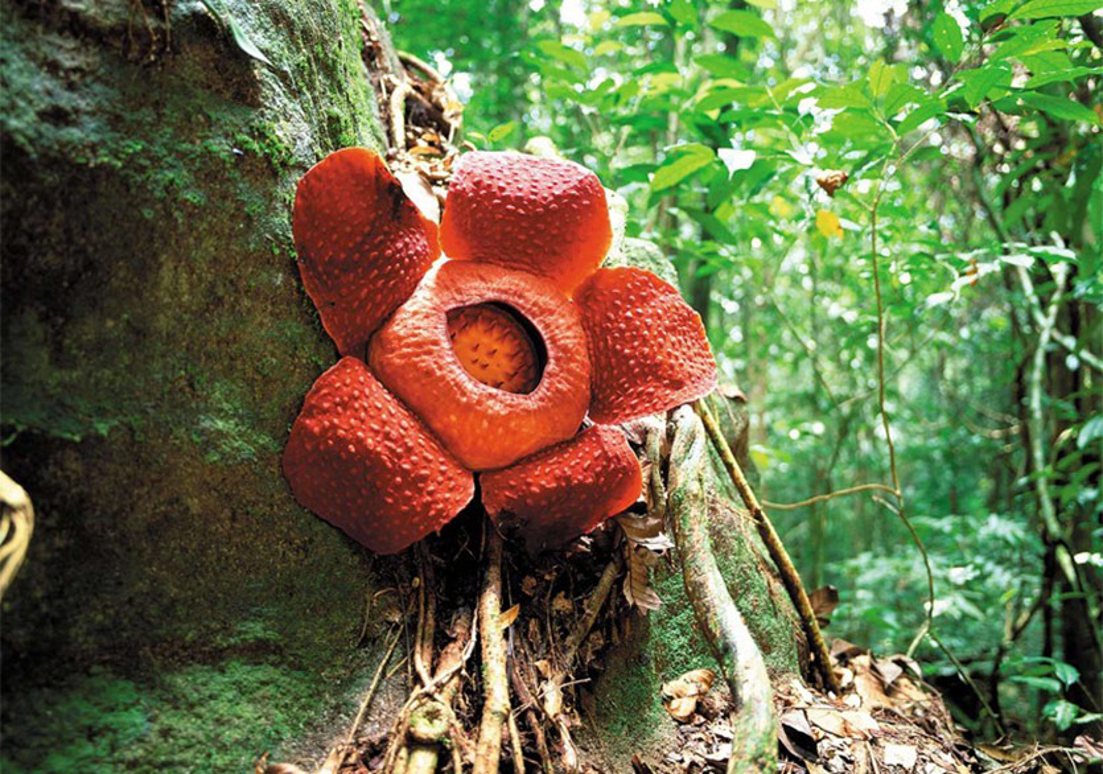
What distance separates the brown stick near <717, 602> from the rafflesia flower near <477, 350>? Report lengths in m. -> Between the brown stick near <717, 602> and the rafflesia flower near <477, 350>, the distance is 0.45 metres.
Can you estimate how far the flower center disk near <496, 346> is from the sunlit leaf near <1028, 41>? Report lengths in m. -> Between the sunlit leaf near <1028, 41> and the flower center disk near <496, 346>, the distance is 0.93 metres.
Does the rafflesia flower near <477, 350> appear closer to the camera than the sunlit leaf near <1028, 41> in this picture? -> yes
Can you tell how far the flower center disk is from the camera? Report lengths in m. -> The flower center disk sits 1.18 metres from the camera.
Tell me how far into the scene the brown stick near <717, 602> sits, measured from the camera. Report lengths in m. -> In this image, the depth of the brown stick near <717, 602> is roughly 1.18 metres.
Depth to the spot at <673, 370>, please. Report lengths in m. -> The spot at <673, 370> has a depth from the camera of 1.25 metres.
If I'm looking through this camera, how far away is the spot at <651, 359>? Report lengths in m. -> In this image, the depth of the spot at <651, 359> is roughly 1.24 metres.
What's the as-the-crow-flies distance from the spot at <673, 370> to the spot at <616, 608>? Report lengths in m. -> The straight-line distance between the spot at <673, 370> and the spot at <616, 608> is 0.34 metres.
